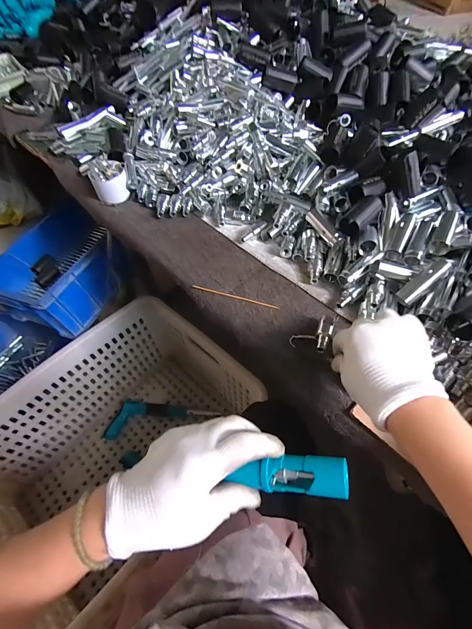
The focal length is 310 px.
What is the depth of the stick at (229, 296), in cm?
44.5
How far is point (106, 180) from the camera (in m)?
0.538
